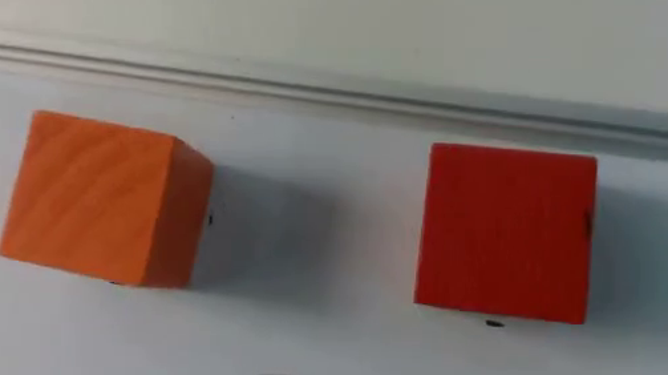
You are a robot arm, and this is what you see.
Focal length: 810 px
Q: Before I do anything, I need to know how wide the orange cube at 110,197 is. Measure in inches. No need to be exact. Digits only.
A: 2
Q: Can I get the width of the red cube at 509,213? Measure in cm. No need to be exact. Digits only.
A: 5
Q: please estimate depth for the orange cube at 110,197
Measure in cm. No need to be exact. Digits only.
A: 25
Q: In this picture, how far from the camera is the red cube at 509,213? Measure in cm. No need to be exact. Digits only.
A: 23
